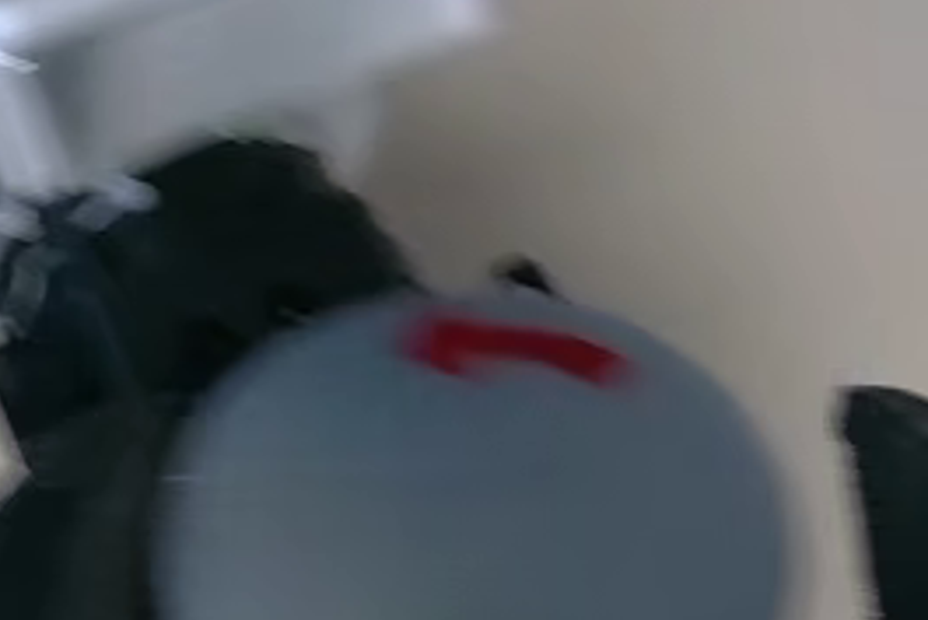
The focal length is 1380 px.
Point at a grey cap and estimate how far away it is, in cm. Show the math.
Location: (474, 537)
Edges: (159, 583), (782, 583)
Apparent size = 782 - 159 = 623 px
Actual size ≈ 4.7 cm
Distance from the camera = focal length · actual size / apparent size = 1380 · 4.7 / 623 = 10.4 cm
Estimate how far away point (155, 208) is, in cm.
16.7
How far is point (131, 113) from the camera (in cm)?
12.8
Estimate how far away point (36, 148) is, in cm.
12.4
